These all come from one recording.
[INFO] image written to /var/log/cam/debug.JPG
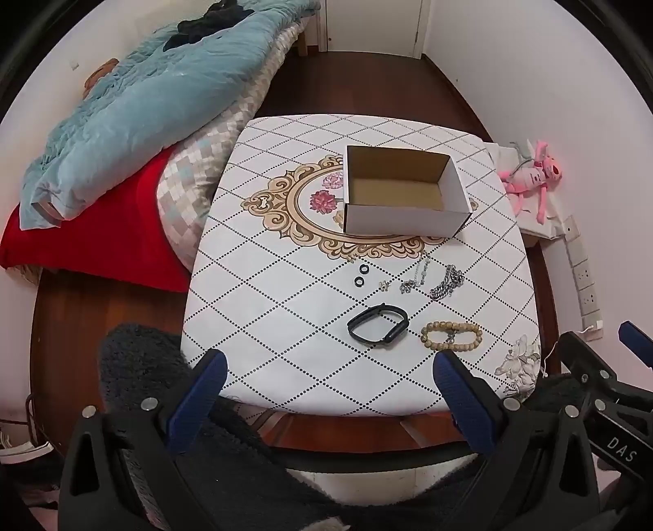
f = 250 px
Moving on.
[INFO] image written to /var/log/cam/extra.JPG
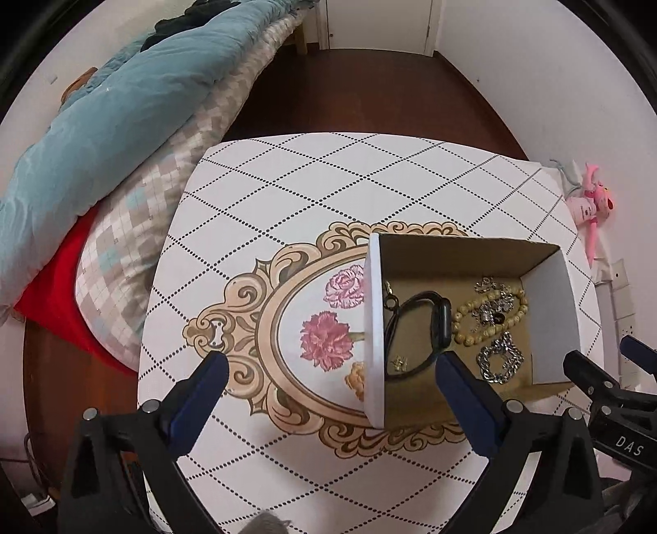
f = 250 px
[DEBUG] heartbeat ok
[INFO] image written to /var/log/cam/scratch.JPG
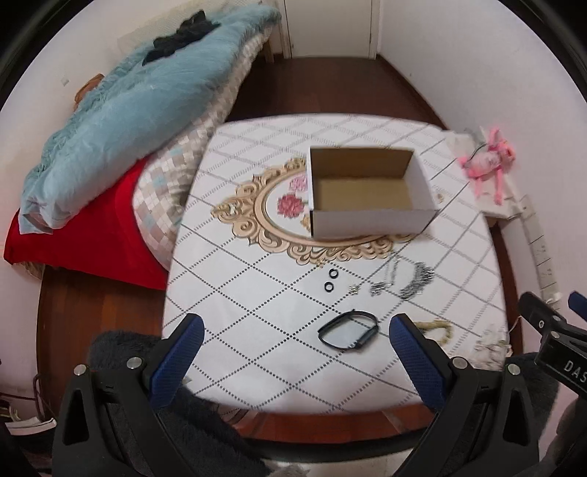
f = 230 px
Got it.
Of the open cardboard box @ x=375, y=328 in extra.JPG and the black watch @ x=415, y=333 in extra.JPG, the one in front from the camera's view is the open cardboard box.
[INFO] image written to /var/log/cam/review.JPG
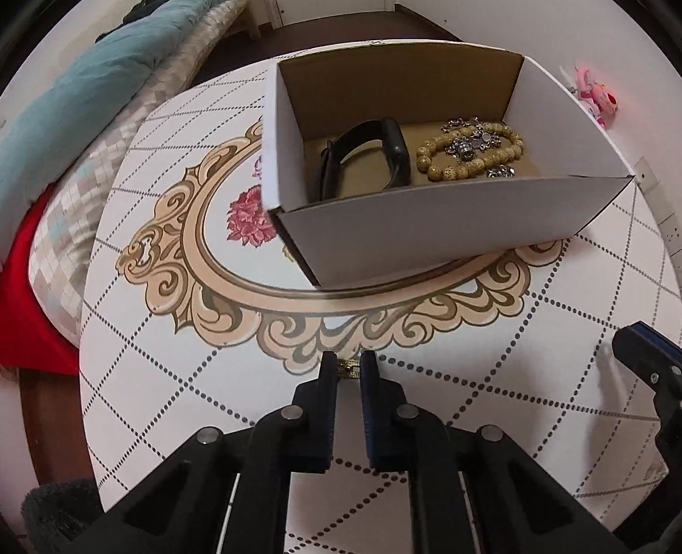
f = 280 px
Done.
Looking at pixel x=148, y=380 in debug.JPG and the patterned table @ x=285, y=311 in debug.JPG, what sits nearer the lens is pixel x=148, y=380 in debug.JPG.
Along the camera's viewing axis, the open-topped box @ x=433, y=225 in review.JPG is 3.9 inches out.
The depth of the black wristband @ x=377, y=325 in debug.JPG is 12.5 inches.
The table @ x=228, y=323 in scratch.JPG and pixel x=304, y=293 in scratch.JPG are 4.5 inches apart.
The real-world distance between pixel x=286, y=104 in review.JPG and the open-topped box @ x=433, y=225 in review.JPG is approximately 4.1 inches.
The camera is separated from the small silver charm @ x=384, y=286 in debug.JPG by 13.0 inches.
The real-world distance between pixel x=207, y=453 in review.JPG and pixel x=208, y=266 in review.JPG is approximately 5.0 inches.
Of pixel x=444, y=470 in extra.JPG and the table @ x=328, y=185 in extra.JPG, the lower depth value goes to pixel x=444, y=470 in extra.JPG.
